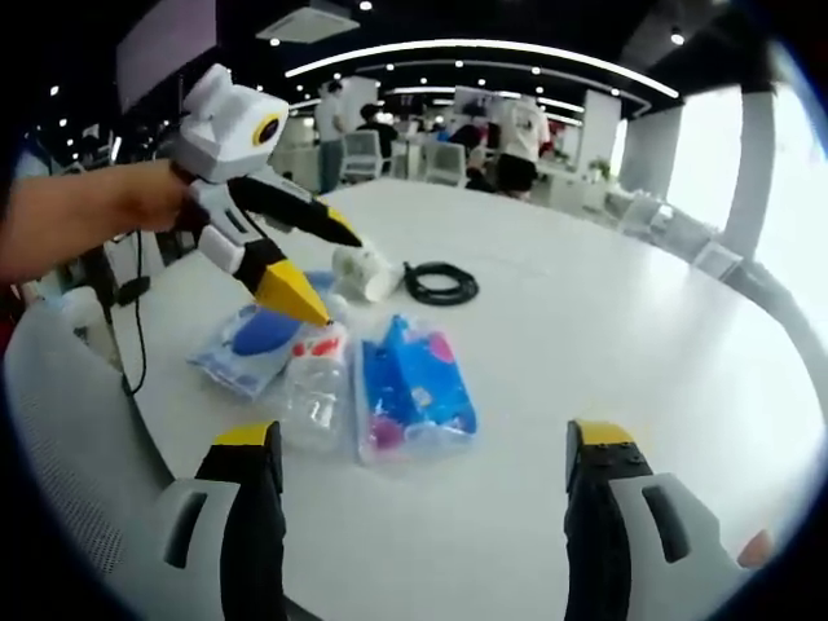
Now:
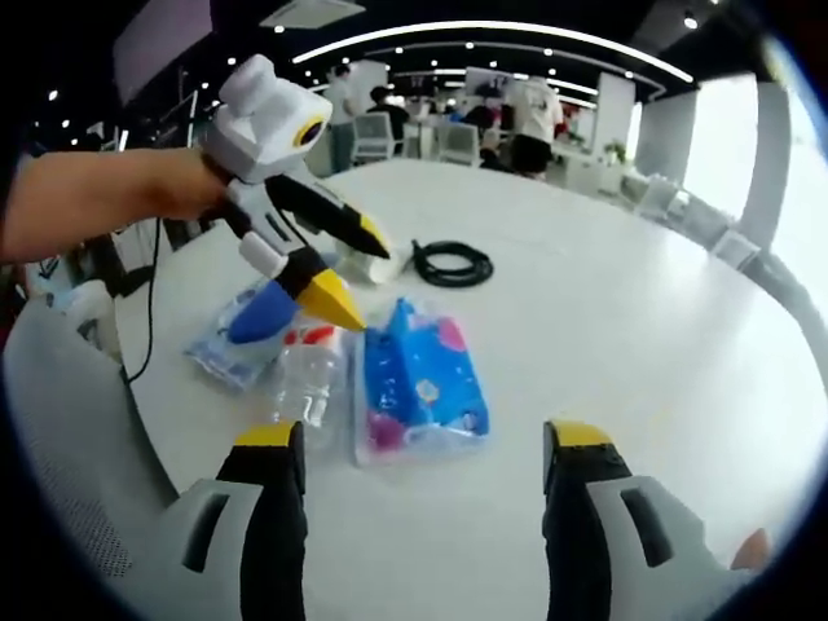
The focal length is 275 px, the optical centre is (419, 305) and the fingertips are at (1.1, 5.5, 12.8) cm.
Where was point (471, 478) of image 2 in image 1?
[462, 471]
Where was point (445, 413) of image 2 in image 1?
[438, 415]
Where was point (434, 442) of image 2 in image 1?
[428, 439]
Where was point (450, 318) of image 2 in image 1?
[440, 333]
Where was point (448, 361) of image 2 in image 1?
[439, 371]
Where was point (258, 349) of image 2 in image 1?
[264, 361]
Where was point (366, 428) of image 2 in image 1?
[368, 430]
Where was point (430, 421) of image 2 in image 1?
[426, 420]
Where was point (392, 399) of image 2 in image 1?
[390, 404]
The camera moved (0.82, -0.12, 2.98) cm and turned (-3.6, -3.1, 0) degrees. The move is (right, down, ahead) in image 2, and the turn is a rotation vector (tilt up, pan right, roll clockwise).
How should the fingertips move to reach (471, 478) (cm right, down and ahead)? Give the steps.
Match in image 1: (462, 471)
Lens distortion: large, but it mostly cancels out here
Corrected for the turn = (462, 471) rotated by (3.6, 3.1, 0) degrees = (476, 450)
Disparity in y = 450 - 478 = -28 px
Pixels from centre = 450 - 305 = 145 px
Depth = (focal length * move down - pixels from centre * move ahead) / disparity = (275 * (-0.12) - 145 * 2.98) / (-28) = (-33 - 432.1) / (-28) = -465.1 / (-28) = 16.6 cm
Right of the camera ~ 3.7 cm
Down from the camera ~ 12.4 cm
Offset = (right, down, depth) - fingertips = (3.7, 12.4, 16.6) - (1.1, 5.5, 12.8) = (2.6, 6.9, 3.8) cm
Between the fingers? no
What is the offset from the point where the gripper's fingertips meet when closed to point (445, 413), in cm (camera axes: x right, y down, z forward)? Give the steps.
Match in image 1: (438, 415)
Lens distortion: small
Corrected for the turn = (438, 415) rotated by (3.6, 3.1, 0) degrees = (452, 396)
Disparity in y = 396 - 413 = -17 px
Pixels from centre = 396 - 305 = 91 px
Depth = (focal length * move down - pixels from centre * move ahead) / disparity = (275 * (-0.12) - 91 * 2.98) / (-17) = (-33 - 271.18) / (-17) = -304.18 / (-17) = 17.9 cm
Right of the camera ~ 1.8 cm
Down from the camera ~ 7.5 cm
Offset = (right, down, depth) - fingertips = (1.8, 7.5, 17.9) - (1.1, 5.5, 12.8) = (0.7, 2.0, 5.1) cm
Between the fingers? no
